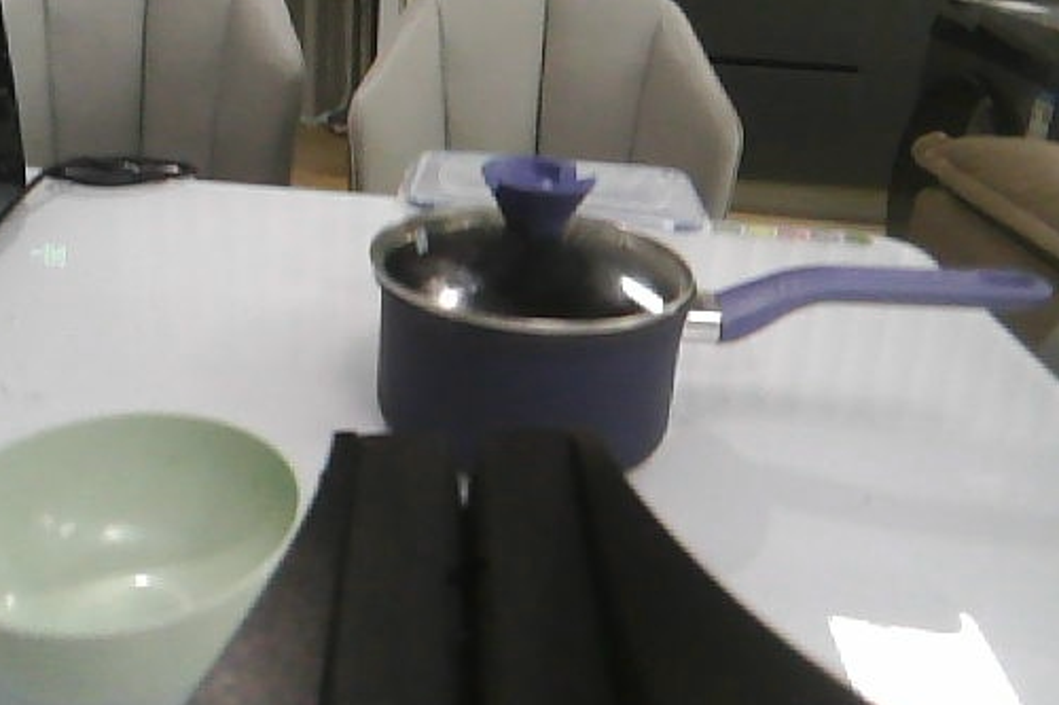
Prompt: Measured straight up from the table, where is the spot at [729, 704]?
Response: ~9.3in

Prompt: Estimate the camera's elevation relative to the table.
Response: ~11.5in

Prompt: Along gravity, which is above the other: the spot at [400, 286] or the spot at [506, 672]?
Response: the spot at [506, 672]

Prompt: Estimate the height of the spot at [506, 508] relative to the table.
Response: ~9.2in

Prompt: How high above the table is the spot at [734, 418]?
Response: ~0.0in

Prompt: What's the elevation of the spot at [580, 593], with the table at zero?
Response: ~9.2in

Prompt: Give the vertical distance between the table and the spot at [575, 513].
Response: ~9.2in

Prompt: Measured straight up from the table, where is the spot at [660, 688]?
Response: ~9.3in

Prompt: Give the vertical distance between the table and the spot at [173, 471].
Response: ~1.2in

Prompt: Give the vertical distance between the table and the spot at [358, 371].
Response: ~0.0in

